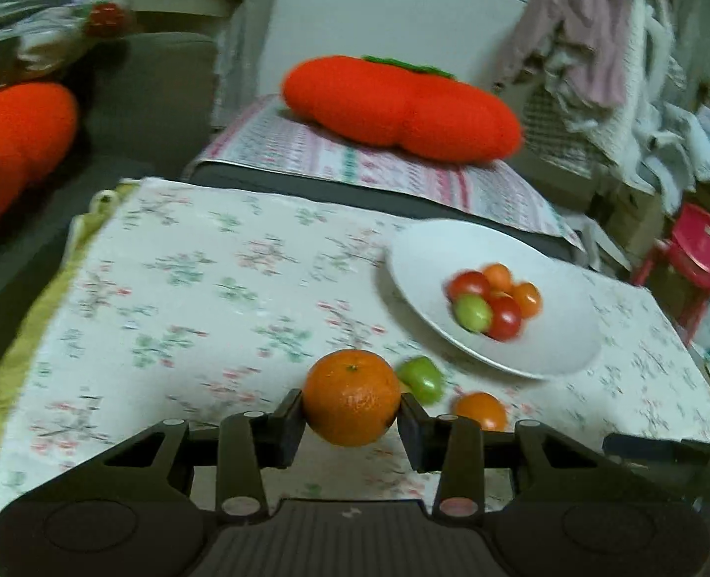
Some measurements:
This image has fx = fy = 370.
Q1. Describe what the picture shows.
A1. A black gripper holds an orange citrus fruit over a table with a flowery cloth, where small tomatoes lie on and beside a white plate, with red cushions and hanging clothes behind.

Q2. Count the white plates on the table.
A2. Just one.

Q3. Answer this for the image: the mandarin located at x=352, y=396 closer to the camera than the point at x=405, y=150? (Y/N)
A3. Y.

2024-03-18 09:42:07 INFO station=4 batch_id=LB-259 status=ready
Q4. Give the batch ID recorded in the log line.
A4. LB-259

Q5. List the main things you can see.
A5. A black gripper, an orange citrus fruit, small tomatoes, a white plate, a flowery tablecloth, red cushions and some hanging clothes.

